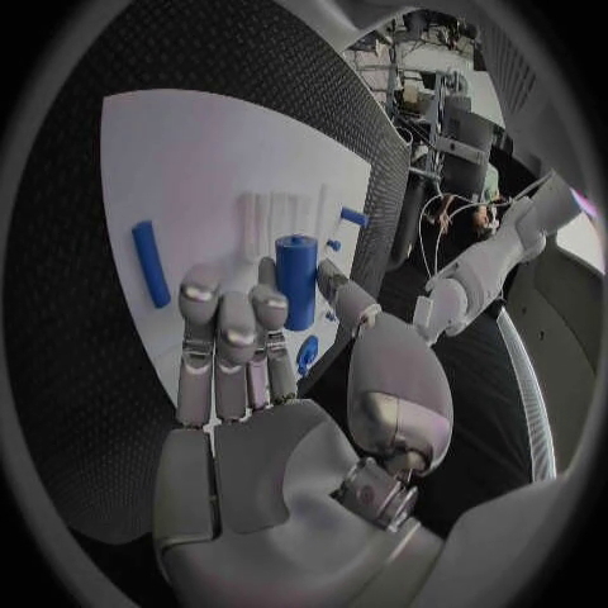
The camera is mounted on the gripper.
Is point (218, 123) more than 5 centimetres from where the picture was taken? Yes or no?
Yes.
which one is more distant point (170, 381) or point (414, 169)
Point (414, 169).
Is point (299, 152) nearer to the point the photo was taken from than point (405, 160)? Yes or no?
Yes.
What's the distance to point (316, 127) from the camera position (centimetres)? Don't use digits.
Seventeen centimetres.
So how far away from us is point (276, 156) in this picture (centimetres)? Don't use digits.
Fourteen centimetres.
